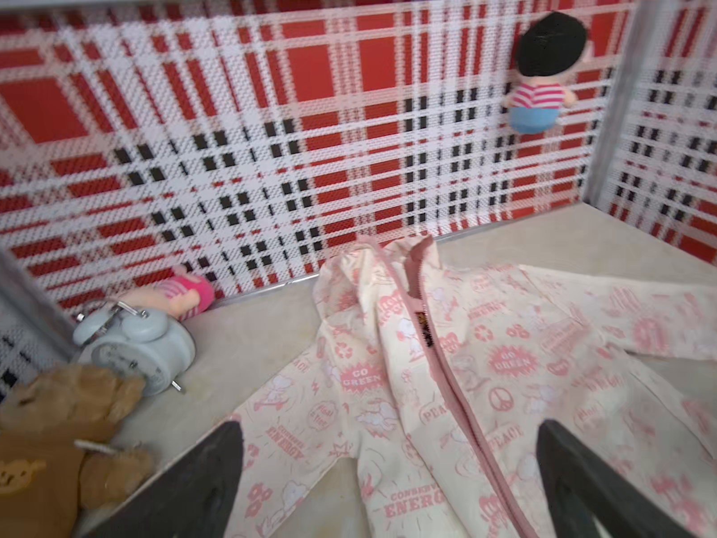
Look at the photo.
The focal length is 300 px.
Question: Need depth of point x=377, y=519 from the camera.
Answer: 11.8 in

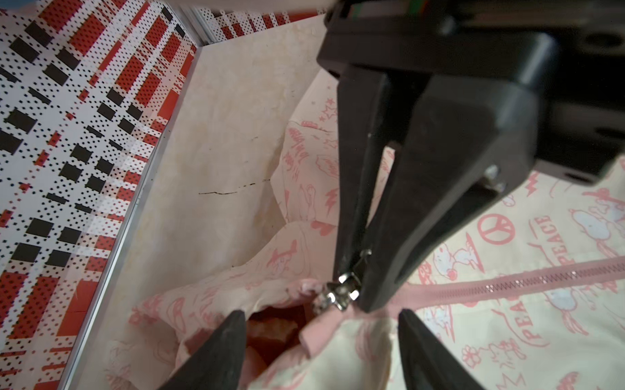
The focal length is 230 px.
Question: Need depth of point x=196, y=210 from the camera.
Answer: 13.3 in

